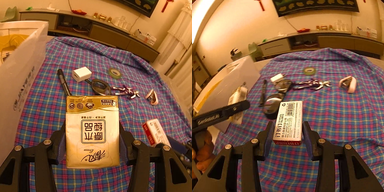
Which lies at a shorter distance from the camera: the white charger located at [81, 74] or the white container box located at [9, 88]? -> white container box
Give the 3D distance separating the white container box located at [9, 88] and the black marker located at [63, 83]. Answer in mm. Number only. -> 138
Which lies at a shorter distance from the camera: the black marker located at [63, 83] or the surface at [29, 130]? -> surface at [29, 130]
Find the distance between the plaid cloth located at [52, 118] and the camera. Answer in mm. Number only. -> 185
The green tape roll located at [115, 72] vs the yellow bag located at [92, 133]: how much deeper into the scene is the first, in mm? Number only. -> 263
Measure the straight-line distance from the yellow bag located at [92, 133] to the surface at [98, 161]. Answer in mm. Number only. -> 26
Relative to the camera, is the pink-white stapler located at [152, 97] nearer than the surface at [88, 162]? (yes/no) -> No
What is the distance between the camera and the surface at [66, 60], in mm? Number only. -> 309
